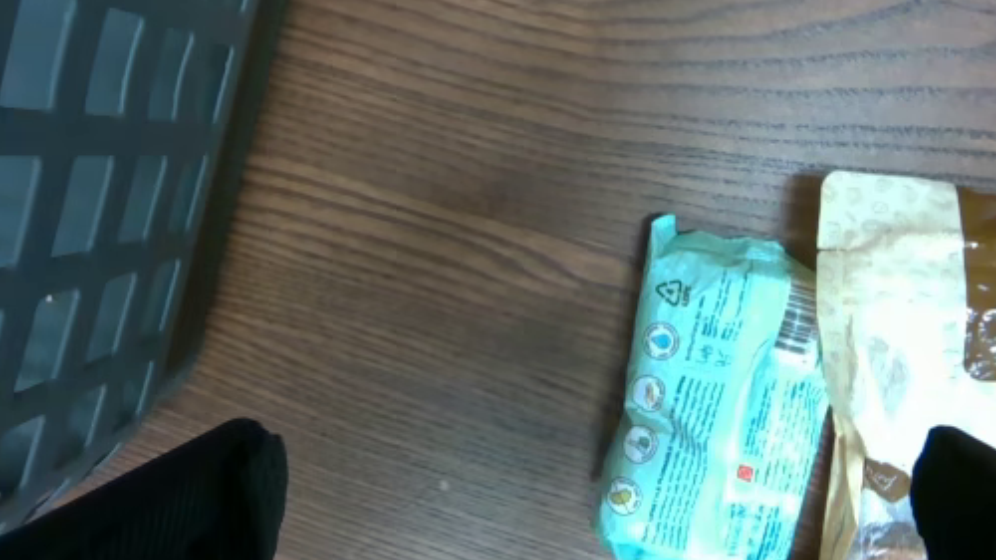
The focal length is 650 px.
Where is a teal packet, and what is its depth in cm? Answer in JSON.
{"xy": [714, 449], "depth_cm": 22.6}
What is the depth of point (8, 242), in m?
0.14
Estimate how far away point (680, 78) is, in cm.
24.4
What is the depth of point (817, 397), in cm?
22.7
